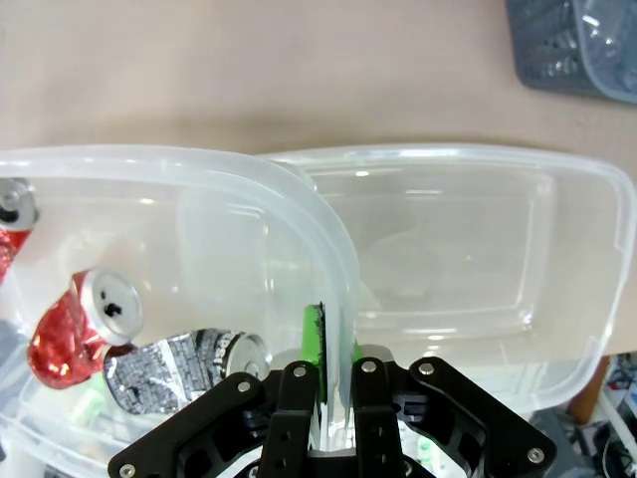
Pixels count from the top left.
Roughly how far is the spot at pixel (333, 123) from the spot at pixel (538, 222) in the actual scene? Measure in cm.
About 21.0 centimeters
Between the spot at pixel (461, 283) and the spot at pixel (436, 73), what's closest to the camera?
The spot at pixel (436, 73)
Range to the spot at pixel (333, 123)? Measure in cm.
About 28.9 centimeters
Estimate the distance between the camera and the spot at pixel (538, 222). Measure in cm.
About 29.7 centimeters
